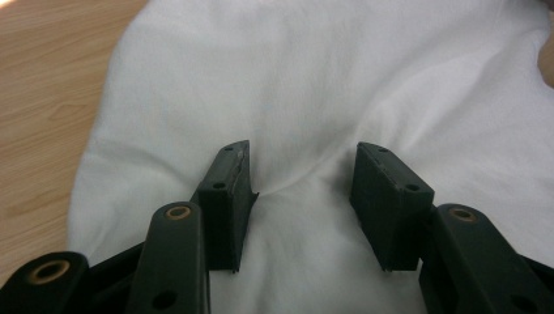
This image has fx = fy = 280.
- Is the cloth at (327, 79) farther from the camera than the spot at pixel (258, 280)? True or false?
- True
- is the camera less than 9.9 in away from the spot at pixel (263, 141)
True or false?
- True
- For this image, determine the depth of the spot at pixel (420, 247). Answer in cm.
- 8.0 cm from the camera.
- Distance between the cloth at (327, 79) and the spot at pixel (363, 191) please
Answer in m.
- Somewhere around 0.077 m.
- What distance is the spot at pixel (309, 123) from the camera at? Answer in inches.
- That's 5.8 in.
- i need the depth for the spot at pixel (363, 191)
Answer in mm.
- Approximately 102 mm.
